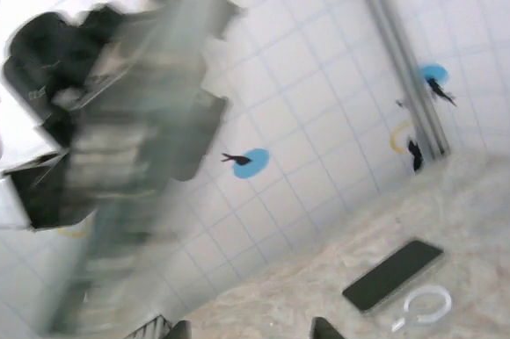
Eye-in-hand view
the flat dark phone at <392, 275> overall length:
142 mm
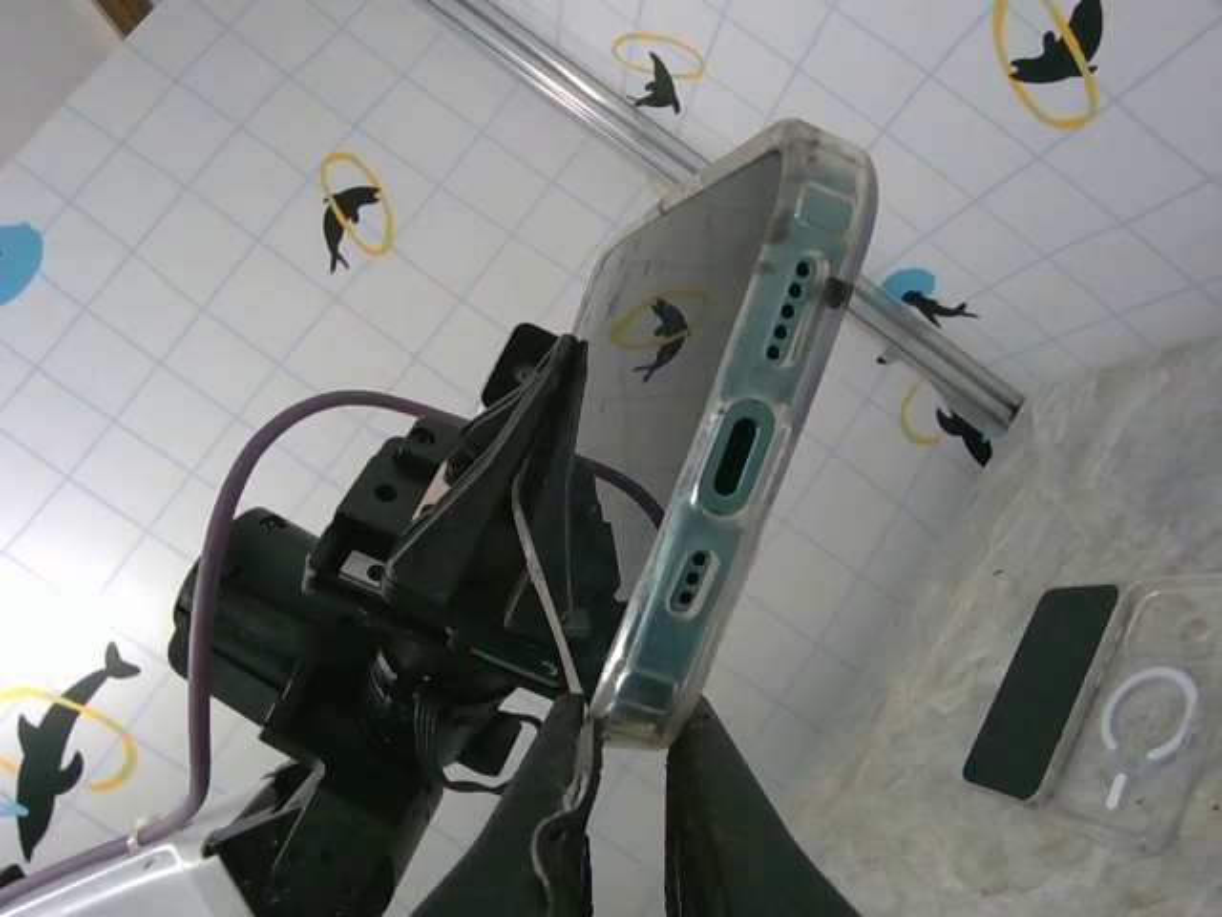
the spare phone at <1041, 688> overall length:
142 mm
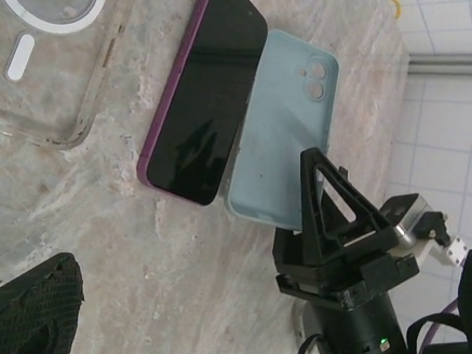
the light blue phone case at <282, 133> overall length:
150 mm
